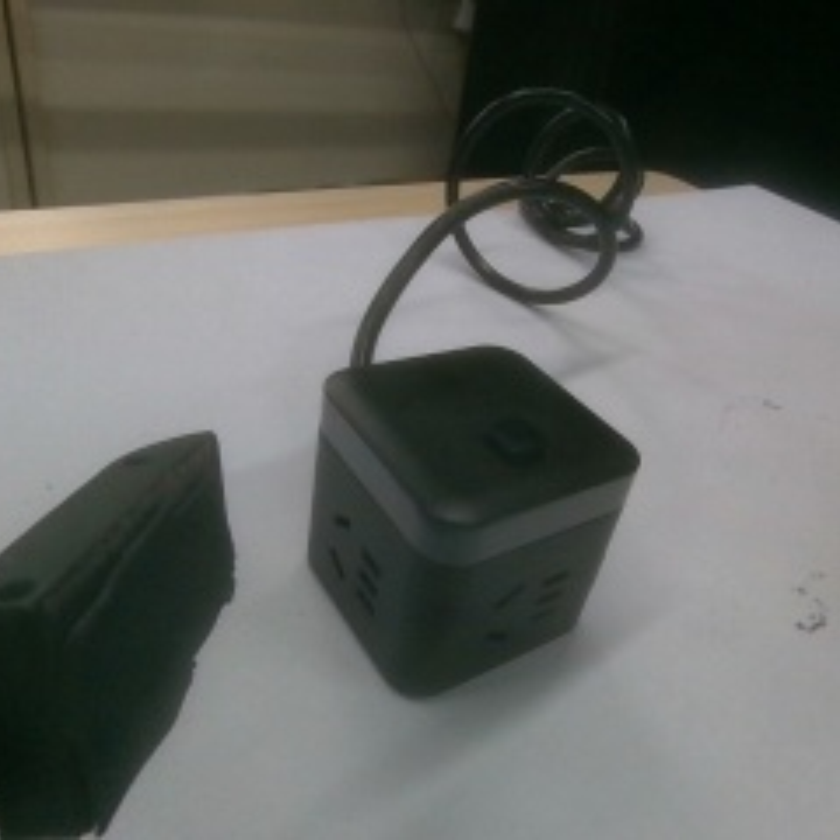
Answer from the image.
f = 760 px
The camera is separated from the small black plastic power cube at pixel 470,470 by 6.3 inches.
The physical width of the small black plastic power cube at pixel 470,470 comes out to 2.9 inches.
